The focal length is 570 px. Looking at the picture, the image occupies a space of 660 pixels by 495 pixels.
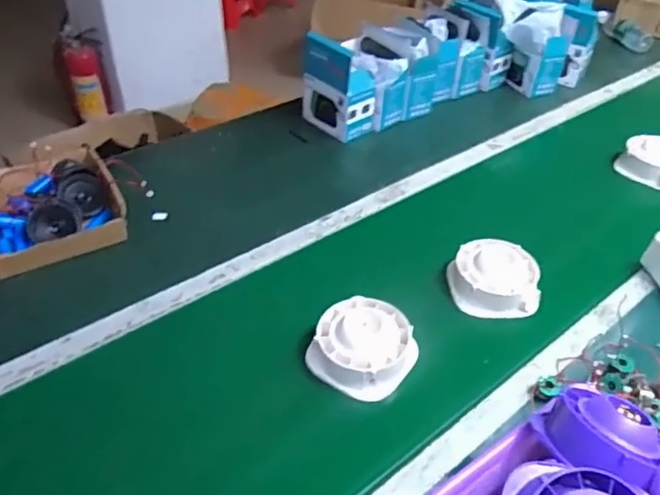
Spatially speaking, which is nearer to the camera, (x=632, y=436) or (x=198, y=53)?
(x=632, y=436)

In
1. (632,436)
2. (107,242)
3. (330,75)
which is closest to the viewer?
(632,436)

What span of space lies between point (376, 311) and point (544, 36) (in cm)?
86.5

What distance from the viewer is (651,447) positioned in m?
0.562

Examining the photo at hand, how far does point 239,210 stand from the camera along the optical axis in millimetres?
1111

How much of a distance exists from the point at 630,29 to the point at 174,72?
162.5 cm

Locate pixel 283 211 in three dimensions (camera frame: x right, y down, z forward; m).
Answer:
(-0.090, -0.072, 1.128)

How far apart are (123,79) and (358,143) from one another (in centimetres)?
136.6

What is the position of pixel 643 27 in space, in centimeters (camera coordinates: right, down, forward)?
(98.0, -68.8, 172.4)

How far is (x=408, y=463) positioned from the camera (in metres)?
0.686

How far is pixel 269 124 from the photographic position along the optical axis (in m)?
1.216

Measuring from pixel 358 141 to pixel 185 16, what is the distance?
131.7 centimetres

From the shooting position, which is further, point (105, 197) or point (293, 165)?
point (293, 165)

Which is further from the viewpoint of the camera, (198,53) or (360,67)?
(198,53)

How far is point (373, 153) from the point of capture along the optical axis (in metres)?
1.191

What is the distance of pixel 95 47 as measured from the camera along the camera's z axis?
2110mm

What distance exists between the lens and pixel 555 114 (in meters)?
1.315

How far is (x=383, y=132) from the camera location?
123.4 centimetres

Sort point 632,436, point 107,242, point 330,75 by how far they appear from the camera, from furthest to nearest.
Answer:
1. point 330,75
2. point 107,242
3. point 632,436

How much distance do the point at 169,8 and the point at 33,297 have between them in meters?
1.527

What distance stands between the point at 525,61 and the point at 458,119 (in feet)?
0.694

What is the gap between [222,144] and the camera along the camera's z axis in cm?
118.2

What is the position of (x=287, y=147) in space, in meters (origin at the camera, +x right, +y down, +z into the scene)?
(-0.087, -0.209, 1.188)
